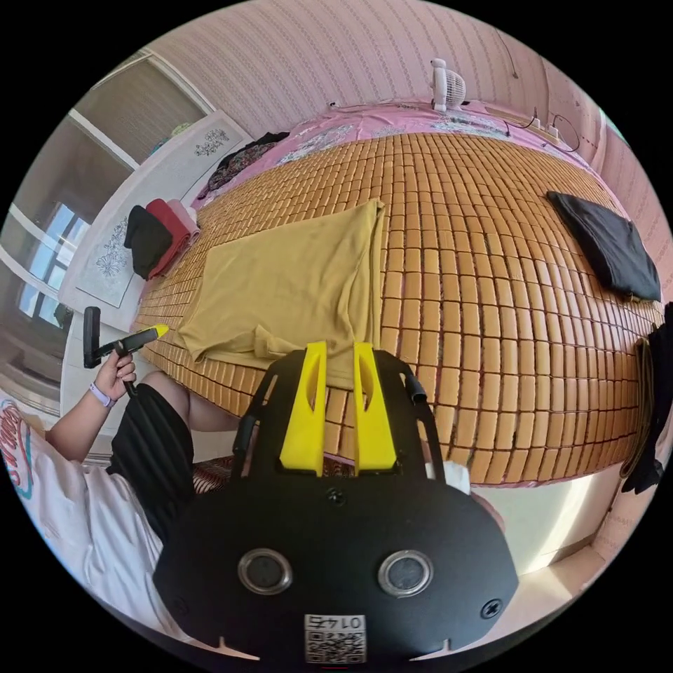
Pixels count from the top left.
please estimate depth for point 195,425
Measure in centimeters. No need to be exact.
41

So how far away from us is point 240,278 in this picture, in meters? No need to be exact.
0.32

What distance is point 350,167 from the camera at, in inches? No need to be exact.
13

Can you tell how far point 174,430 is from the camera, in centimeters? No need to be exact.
29

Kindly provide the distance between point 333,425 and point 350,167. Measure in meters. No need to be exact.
0.50

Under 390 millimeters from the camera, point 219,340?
yes

